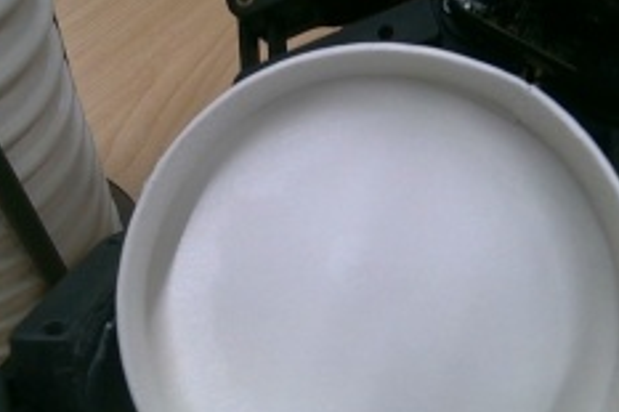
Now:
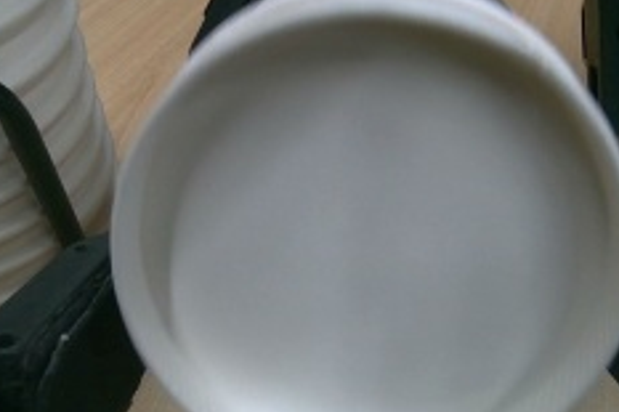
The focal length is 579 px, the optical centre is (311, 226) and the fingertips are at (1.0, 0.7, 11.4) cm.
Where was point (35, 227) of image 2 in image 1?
[2, 240]
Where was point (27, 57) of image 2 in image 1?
out of view
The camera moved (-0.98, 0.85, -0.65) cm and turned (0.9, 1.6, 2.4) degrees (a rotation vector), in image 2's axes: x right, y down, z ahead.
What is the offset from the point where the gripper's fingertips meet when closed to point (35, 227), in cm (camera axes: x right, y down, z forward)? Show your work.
In image 1: (2, 240)
Lens distortion: small
With the camera's turn undone = (2, 240) rotated by (-0.9, -1.6, -2.4) degrees = (-18, 263)
Parallax in x = -18 - 35 = -53 px
Pixels from centre = -18 - 311 = -329 px
Depth = (focal length × move right - pixels from centre × move ahead) / parallax = (579 × (-0.98) - (-329) × (-0.65)) / (-53) = (-567.42 - 213.85) / (-53) = -781.27 / (-53) = 14.7 cm
Right of the camera = (x - centre x) × depth / focal length = (35 - 311) × 14.7 / 579 = -7.0 cm
Down from the camera = (y - centre y) × depth / focal length = (227 - 226) × 14.7 / 579 = 0.0 cm
Offset = (right, down, depth) - fingertips = (-7.0, 0.0, 14.7) - (1.0, 0.7, 11.4) = (-8.0, -0.7, 3.3) cm
If I closed now, would that point be between the fingertips? no
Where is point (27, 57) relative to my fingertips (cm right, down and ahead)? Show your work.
In image 1: out of view, so can't triangulate
Depth by eye ≈ 12.5 cm
Right of the camera = (x - centre x) × depth / focal length = (27 - 311) × 12.5 / 579 = -6.1 cm
Down from the camera = (y - centre y) × depth / focal length = (57 - 226) × 12.5 / 579 = -3.6 cm
Offset = (right, down, depth) - fingertips = (-6.1, -3.6, 12.5) - (1.0, 0.7, 11.4) = (-7.1, -4.3, 1.1) cm
If I closed now, would that point be between the fingertips? no
